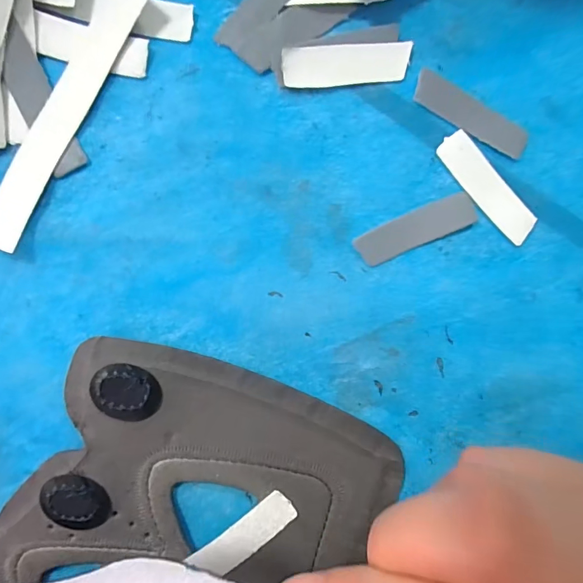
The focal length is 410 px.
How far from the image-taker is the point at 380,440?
0.509 ft

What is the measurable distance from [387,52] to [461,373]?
0.123m

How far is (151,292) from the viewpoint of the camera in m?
0.153

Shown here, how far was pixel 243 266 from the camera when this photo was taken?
0.152m

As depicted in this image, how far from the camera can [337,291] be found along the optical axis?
15.4 centimetres

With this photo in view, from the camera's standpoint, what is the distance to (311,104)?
6.06 inches

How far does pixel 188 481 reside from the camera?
0.495 feet

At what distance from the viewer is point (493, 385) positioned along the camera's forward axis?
158mm

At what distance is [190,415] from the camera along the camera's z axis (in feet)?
0.494

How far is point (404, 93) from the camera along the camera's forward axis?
15.4 cm

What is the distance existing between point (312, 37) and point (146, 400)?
14.4cm

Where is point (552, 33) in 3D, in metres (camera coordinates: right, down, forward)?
(0.099, -0.098, 0.156)

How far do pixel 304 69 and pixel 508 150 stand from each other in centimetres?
8.2

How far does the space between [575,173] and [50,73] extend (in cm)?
19.9

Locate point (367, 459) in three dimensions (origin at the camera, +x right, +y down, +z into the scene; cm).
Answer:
(2.8, 6.3, 15.4)

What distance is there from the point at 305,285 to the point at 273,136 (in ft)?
0.185

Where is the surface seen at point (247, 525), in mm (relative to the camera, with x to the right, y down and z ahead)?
(-16, 86, 151)

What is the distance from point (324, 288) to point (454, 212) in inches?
2.23
